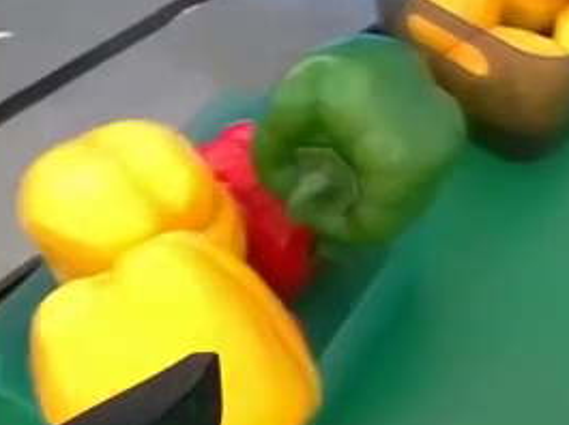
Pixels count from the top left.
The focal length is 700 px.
Give the 3D distance separating the green pepper seen at (361, 129) and the teal bin seen at (342, 288). (in cm) A rough figure will do. Answer: 12 cm.
Does the green pepper seen at (361, 129) measure wider than 9.3 cm across? Return a boolean. Answer: False
depth of the green pepper seen at (361, 129)
(in cm) A rough figure will do. Answer: 25 cm.
In this picture, how far from the camera is the teal bin seen at (342, 288)? (in cm) A rough figure will do. Answer: 35 cm.
